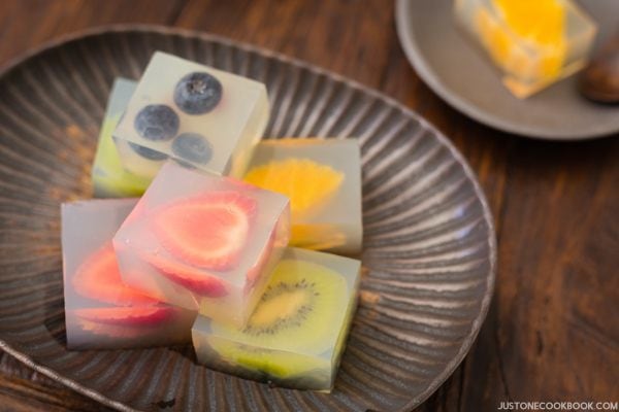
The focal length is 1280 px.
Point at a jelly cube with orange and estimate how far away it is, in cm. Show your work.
Pixel: (315, 189)
Endpoints: (279, 139), (359, 249)
Apparent span = sqrt((359 - 279)^2 + (249 - 139)^2) = 136 px
True span: about 4.3 cm
Depth = focal length * true span / apparent span = 1280 * 4.3 / 136 = 40.5 cm
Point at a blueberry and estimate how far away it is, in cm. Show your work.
Pixel: (197, 93)
Endpoints: (174, 99), (221, 87)
Apparent span = sqrt((221 - 174)^2 + (99 - 87)^2) = 49 px
True span: about 1.5 cm
Depth = focal length * true span / apparent span = 1280 * 1.5 / 49 = 39.2 cm
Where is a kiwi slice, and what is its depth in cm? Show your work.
Pixel: (289, 327)
Endpoints: (239, 374), (341, 276)
Apparent span = sqrt((341 - 239)^2 + (374 - 276)^2) = 141 px
True span: about 4.1 cm
Depth = focal length * true span / apparent span = 1280 * 4.1 / 141 = 37.2 cm
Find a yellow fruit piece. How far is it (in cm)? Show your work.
Pixel: (298, 182)
Endpoints: (247, 174), (337, 189)
Apparent span = sqrt((337 - 247)^2 + (189 - 174)^2) = 91 px
True span: about 2.9 cm
Depth = focal length * true span / apparent span = 1280 * 2.9 / 91 = 40.8 cm
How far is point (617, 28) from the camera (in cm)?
47.1
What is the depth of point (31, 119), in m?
0.422
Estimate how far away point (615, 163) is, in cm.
43.9
